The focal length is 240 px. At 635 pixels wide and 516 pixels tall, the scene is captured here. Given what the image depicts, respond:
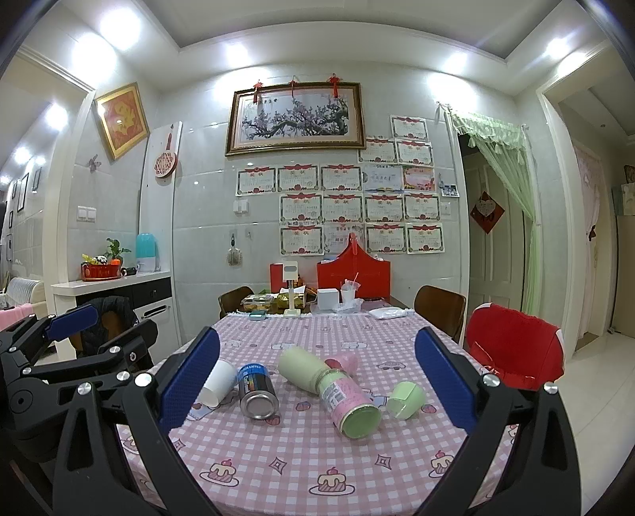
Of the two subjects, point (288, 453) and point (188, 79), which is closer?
point (288, 453)

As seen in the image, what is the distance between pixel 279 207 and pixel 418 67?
1.69 meters

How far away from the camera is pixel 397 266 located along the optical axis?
1.53 metres

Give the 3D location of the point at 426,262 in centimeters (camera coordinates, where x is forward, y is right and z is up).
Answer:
(152.2, 73.3, -2.2)

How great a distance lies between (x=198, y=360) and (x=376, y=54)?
216.6 cm

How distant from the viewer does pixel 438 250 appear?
1.51 meters

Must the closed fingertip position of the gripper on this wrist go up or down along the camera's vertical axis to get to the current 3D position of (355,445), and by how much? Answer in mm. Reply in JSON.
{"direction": "down", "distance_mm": 238}

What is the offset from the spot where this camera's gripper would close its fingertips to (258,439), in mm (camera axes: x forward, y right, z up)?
(168, -90, -241)

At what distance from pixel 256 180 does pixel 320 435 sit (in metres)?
1.52

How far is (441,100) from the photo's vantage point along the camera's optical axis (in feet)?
4.80

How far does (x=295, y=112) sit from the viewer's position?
59.07 inches

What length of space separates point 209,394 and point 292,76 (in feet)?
6.58

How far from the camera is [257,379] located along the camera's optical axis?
384 millimetres

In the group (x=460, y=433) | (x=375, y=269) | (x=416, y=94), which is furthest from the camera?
(x=416, y=94)

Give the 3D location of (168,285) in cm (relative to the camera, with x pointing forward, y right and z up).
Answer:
(153.3, -106.0, -19.0)

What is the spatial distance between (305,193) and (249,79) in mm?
1109

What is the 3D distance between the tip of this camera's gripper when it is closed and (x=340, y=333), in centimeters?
70.5

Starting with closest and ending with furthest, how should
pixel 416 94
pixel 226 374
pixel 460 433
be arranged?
pixel 460 433 < pixel 226 374 < pixel 416 94

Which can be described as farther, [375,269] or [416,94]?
[416,94]

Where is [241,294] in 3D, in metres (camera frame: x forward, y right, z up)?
(1.293, -0.404, -0.192)

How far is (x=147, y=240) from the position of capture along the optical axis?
144.3 cm

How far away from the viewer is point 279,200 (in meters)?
1.54

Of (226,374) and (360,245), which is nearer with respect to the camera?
(226,374)

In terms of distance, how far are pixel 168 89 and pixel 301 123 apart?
141.6cm

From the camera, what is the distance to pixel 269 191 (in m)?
1.54

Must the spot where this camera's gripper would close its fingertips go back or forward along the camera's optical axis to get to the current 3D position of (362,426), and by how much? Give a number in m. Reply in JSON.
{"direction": "forward", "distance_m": 0.168}

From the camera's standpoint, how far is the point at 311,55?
4.702 feet
